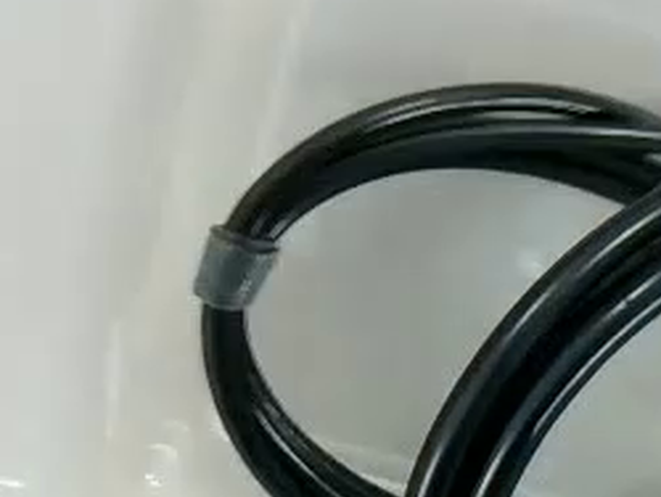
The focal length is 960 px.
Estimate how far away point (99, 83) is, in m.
0.207
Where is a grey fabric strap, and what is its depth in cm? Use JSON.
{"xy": [239, 260], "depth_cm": 18.5}
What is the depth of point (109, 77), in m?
0.203
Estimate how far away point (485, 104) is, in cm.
18.6
